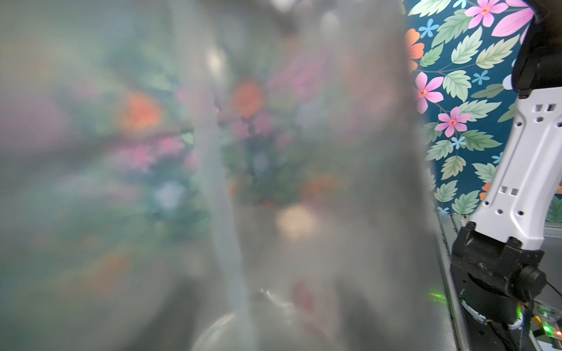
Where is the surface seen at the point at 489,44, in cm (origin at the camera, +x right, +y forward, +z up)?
(47.2, 42.4, 26.7)

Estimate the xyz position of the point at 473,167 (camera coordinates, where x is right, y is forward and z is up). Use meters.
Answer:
(0.528, 0.510, 0.022)

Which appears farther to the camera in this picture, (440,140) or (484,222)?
(440,140)

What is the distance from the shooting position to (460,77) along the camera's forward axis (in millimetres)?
464

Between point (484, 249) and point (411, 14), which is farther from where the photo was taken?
point (411, 14)

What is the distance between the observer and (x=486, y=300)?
0.976ft

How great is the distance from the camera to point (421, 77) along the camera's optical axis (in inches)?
19.63

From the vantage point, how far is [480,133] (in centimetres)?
48.1

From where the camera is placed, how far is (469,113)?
0.479 metres

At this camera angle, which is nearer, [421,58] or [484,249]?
[484,249]

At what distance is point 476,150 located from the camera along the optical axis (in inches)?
19.53

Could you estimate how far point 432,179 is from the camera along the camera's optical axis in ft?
1.838

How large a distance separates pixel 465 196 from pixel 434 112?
236 mm

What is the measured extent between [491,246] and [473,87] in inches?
15.00

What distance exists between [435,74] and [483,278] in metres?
0.438

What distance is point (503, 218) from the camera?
259 millimetres

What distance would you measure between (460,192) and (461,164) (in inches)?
3.02

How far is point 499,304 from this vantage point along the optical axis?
0.284 m

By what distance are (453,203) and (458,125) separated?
20.7 cm

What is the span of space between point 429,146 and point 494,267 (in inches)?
14.21

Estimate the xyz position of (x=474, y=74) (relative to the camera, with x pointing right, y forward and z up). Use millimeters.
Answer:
(469, 451, 221)
